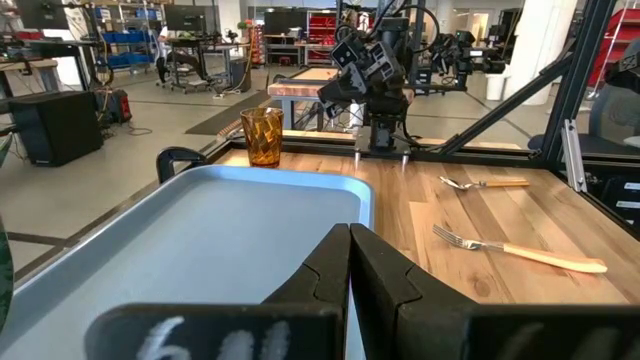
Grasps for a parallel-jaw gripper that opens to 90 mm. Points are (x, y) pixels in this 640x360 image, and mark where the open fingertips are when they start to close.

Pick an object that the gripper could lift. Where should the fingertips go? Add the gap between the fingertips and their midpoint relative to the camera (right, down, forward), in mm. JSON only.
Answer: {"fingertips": [[527, 244], [585, 282]], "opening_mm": 80, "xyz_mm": [296, 101, 410]}

